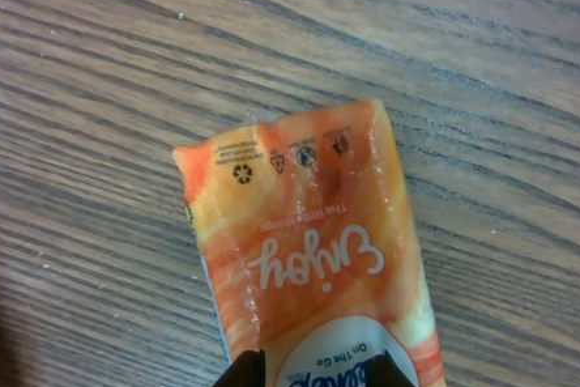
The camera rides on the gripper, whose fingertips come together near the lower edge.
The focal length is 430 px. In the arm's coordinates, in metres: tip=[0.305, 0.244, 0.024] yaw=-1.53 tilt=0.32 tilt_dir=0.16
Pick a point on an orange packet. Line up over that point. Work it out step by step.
Orange packet: pixel (298, 205)
Spot straight below the gripper: (318, 374)
Gap right in the picture: about -0.004 m
Gap up in the picture: about 0.038 m
Picture right, in the arm's axes = (cos(yaw), sin(yaw)) = (cos(-1.53), sin(-1.53)) = (0.041, -0.999)
Picture up, in the arm's axes = (-sin(yaw), cos(yaw)) = (0.999, 0.041)
Move = gap right * picture right + gap up * picture up = -0.004 * (0.041, -0.999) + 0.038 * (0.999, 0.041) = (0.038, 0.006) m
New position = tip + move = (0.305, 0.244) + (0.038, 0.006) = (0.343, 0.250) m
Length of the move = sqrt(0.038^2 + 0.006^2) = 0.038 m
Lined up to begin with (within 0.02 m)? 0.038 >= 0.02, so no
